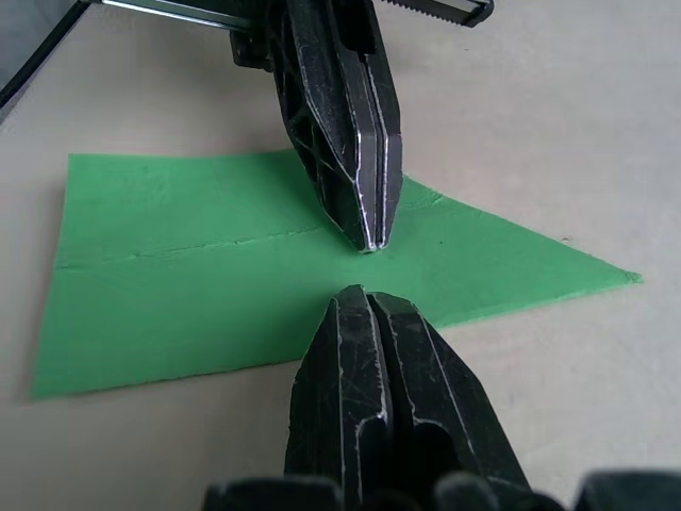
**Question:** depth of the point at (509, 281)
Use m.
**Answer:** 0.112

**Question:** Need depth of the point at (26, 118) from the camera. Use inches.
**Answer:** 5.9

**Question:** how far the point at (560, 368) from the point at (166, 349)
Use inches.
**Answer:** 3.7

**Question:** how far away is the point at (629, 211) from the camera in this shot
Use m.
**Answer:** 0.130

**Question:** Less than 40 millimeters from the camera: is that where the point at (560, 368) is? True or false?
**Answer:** false

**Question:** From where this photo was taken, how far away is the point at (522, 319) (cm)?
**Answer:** 10.7

